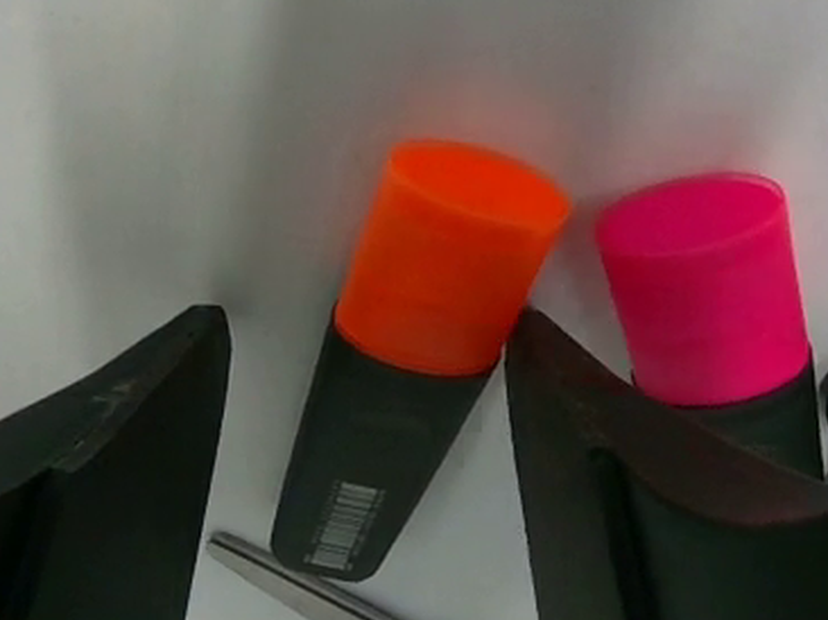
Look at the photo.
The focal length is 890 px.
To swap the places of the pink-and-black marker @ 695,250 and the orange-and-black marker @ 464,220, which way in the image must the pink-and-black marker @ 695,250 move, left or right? left
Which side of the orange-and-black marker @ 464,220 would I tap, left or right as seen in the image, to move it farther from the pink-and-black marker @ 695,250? right
